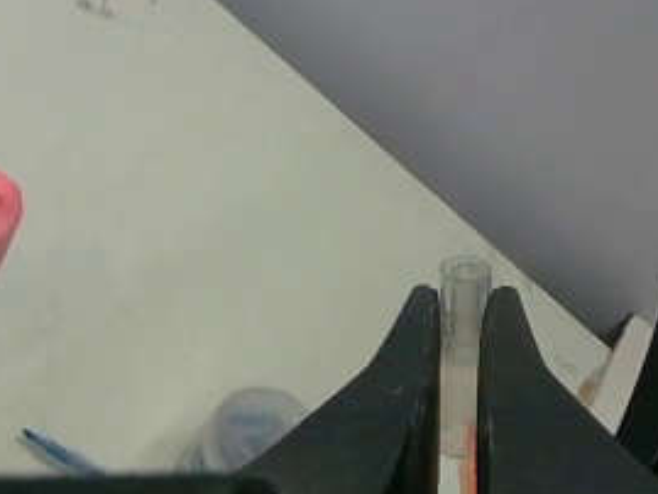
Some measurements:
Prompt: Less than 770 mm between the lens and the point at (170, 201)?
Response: Yes.

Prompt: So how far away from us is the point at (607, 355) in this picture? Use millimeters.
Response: Approx. 716 mm.

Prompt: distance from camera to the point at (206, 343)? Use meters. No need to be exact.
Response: Approx. 0.56 m.

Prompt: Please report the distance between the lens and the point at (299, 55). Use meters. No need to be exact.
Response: Approx. 0.79 m.

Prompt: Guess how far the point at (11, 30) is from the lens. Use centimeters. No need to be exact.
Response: Approx. 63 cm.

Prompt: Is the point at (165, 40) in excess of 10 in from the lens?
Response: Yes.

